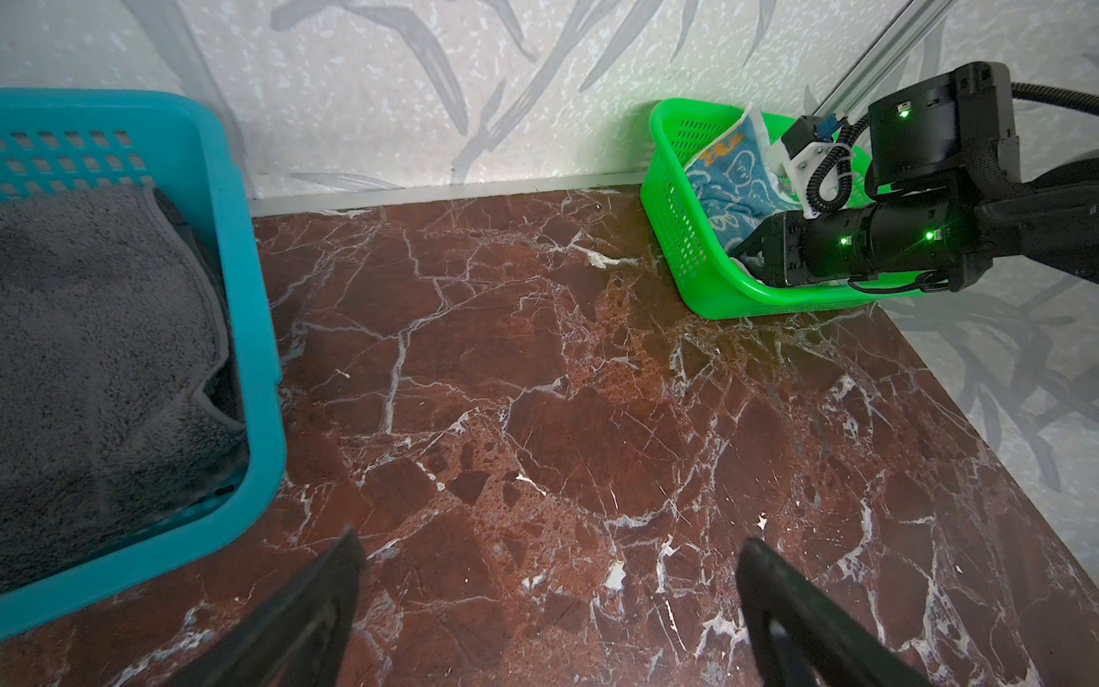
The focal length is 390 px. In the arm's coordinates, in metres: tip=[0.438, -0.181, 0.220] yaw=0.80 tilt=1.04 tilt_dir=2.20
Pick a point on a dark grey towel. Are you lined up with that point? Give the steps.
Dark grey towel: at (89, 332)
Where the gripper would land if lowered vertically: (457, 585)
Offset right in the picture ≈ -0.232 m
Offset up in the picture ≈ 0.118 m
Picture right, in the arm's axes = (cos(yaw), sin(yaw)) = (cos(0.80), sin(0.80)) = (0.697, 0.717)
Picture up, in the arm's axes = (-sin(yaw), cos(yaw)) = (-0.717, 0.697)
Move = offset right × picture right + offset up × picture up = -0.232 × (0.697, 0.717) + 0.118 × (-0.717, 0.697) = (-0.246, -0.084) m
New position = tip + move = (0.438, -0.181) + (-0.246, -0.084) = (0.192, -0.265) m
Length of the move = √((-0.246)² + (-0.084)²) = 0.260 m
Lined up (within 0.02 m)? 0.260 ≥ 0.02, so no
